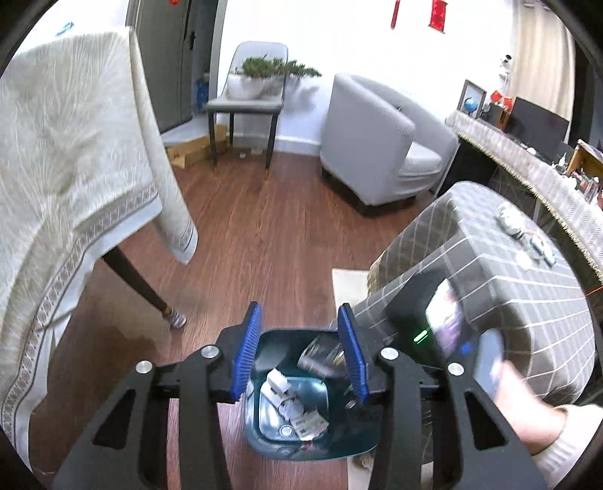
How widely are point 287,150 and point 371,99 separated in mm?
885

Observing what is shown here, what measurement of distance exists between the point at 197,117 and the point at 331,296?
8.486ft

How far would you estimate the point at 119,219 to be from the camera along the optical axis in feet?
0.76

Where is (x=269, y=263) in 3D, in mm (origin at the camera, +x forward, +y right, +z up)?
(842, -109, -51)

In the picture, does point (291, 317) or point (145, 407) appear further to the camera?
point (291, 317)

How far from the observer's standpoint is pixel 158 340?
559 mm

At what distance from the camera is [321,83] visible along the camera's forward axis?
1.25 metres

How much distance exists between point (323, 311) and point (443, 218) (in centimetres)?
50.4

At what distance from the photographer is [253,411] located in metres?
0.46

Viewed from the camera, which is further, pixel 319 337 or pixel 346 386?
pixel 319 337

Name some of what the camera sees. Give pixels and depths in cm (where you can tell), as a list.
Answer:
- plant (253,94): 104.3 cm
- dark teal trash bin (275,441): 41.8 cm
- grey armchair (373,140): 89.4 cm
- grey checked tablecloth (520,294)
- cream cloth (68,181)

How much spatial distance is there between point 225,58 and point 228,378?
174.2 cm

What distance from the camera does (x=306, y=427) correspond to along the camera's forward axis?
44.3 cm

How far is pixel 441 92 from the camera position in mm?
1176

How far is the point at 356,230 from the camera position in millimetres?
1056

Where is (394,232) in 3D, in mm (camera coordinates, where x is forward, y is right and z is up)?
(1097, 479, 87)

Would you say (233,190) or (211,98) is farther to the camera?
(211,98)

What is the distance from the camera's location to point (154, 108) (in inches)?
60.93
